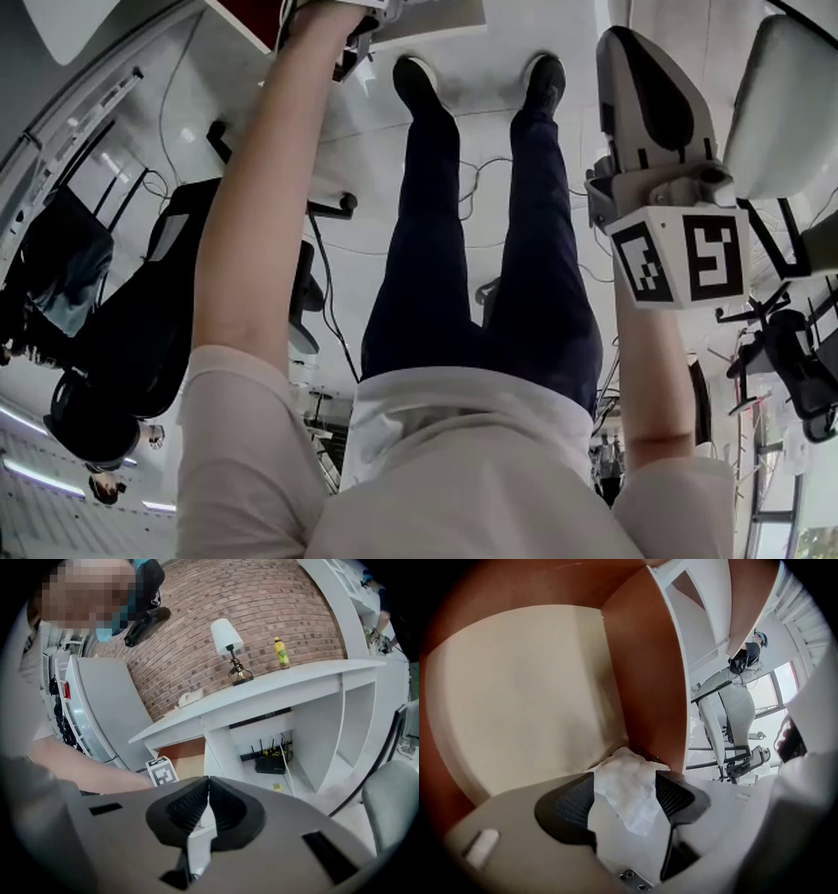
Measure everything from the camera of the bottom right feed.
depth at pixel <574, 653>: 11 cm
pixel <544, 671> distance to camera: 9 cm
distance from pixel <547, 694> to pixel <570, 647>: 8 cm
pixel <570, 647> range from camera: 11 cm
pixel <554, 657> depth estimate: 10 cm
lens-to-pixel <577, 688> distance: 12 cm
distance camera to pixel <547, 694>: 10 cm
